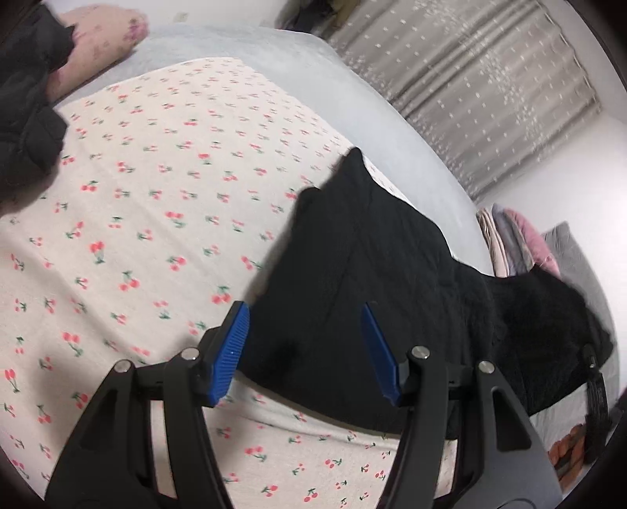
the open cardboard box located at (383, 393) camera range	Open cardboard box not visible
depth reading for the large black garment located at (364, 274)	25 cm
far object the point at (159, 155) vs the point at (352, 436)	The point at (159, 155)
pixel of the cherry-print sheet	(156, 204)
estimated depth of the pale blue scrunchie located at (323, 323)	Can't see any pale blue scrunchie
